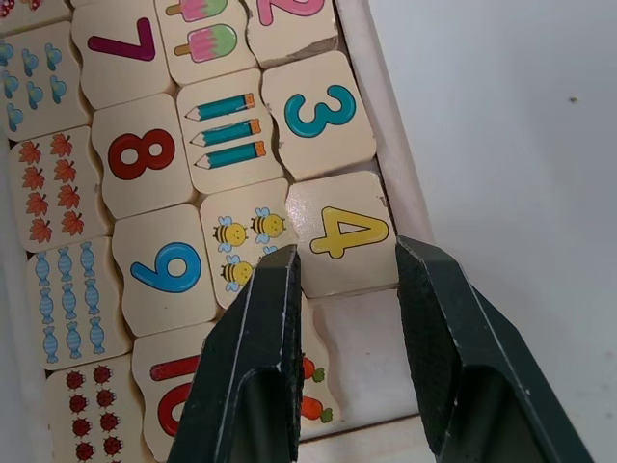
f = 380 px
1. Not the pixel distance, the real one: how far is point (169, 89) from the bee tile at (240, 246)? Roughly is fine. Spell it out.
five centimetres
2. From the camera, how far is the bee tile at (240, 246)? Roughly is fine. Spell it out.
eleven centimetres
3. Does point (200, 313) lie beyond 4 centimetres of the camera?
yes
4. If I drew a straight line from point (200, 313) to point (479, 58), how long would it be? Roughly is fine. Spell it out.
eleven centimetres
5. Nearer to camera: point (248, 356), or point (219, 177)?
point (248, 356)
